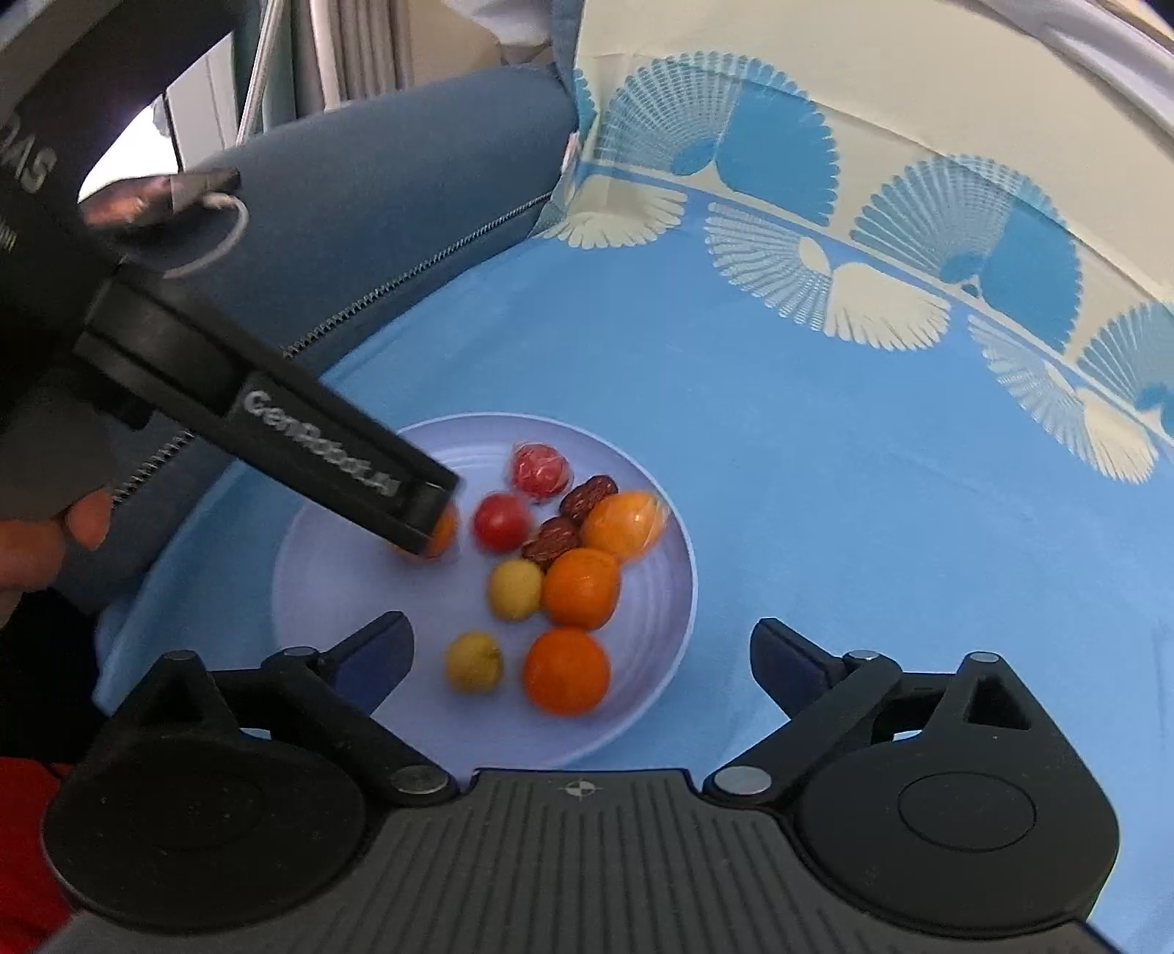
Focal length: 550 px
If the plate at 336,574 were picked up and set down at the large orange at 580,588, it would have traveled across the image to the right.
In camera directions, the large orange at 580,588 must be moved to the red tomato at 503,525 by 1.4 inches left, 1.0 inches up and 1.0 inches forward.
